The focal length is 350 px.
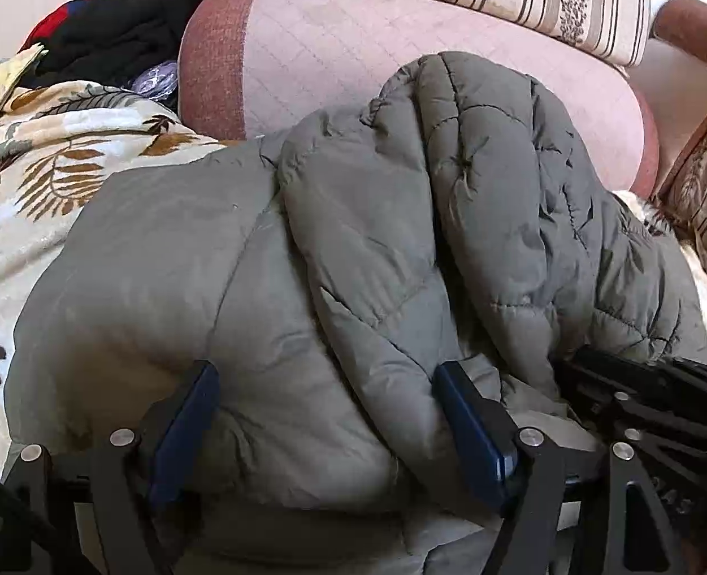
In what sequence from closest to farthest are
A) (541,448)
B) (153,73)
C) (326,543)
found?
(541,448) < (326,543) < (153,73)

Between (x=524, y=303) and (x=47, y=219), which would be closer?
(x=524, y=303)

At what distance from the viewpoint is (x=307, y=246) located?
126 mm

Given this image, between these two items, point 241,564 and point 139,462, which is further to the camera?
point 241,564

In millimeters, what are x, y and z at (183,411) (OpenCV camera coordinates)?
(-44, 33, 79)

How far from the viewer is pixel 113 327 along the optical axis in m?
0.10

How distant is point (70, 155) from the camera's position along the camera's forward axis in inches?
10.21

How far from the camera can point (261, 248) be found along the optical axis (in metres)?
0.14

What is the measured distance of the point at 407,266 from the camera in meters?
0.12

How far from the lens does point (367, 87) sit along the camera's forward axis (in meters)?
0.34

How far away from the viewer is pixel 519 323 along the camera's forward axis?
11.9 cm

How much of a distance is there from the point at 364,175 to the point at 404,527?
13.3 cm

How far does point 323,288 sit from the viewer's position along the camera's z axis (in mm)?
118

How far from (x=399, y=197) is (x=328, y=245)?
0.108ft

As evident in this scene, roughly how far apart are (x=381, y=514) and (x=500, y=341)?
0.246 feet

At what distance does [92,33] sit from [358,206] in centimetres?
58.5

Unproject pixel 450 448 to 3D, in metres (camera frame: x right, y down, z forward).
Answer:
(0.030, 0.048, 0.094)

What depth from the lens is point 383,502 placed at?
0.10 metres

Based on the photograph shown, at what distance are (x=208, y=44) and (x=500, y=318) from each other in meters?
0.43

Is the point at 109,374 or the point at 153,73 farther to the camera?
the point at 153,73

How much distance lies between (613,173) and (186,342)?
60.6cm

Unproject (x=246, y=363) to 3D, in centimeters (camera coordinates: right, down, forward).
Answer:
(-3.6, 2.6, 11.2)

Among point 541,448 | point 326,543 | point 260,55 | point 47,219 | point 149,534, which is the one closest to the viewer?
point 149,534
